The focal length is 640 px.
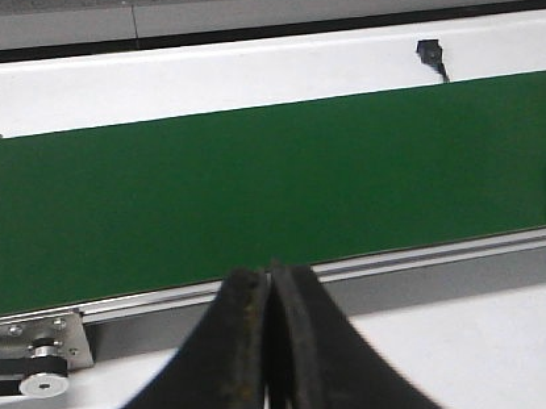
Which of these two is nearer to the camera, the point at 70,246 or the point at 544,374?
the point at 70,246

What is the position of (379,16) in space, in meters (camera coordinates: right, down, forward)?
(0.113, -0.200, 0.676)

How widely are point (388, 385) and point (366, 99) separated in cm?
43.6

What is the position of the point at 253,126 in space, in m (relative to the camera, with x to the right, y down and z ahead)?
(-0.015, -0.058, 0.477)

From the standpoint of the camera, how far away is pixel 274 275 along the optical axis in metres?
0.115

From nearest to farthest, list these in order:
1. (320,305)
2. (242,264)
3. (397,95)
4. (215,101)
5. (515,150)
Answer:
(320,305)
(242,264)
(515,150)
(397,95)
(215,101)

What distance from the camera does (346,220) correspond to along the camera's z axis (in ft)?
1.384

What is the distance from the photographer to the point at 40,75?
610mm

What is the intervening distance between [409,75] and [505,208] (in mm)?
236

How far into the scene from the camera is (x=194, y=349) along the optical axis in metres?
0.088

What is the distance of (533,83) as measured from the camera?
511 millimetres

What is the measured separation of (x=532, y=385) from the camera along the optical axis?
1.405ft

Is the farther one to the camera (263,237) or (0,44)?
(0,44)

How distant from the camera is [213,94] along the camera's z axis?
0.601 meters

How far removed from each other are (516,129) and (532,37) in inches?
9.58

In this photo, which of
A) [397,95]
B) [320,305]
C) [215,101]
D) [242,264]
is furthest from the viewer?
[215,101]

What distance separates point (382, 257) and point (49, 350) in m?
0.208

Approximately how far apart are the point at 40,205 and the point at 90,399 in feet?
0.415

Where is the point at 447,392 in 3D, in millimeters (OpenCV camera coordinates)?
(112, 120, 425)

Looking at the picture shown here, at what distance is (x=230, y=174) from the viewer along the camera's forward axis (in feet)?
1.463

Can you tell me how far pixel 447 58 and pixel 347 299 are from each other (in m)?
0.304

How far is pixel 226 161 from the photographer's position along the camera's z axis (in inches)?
17.87

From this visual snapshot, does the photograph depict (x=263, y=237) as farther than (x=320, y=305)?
Yes
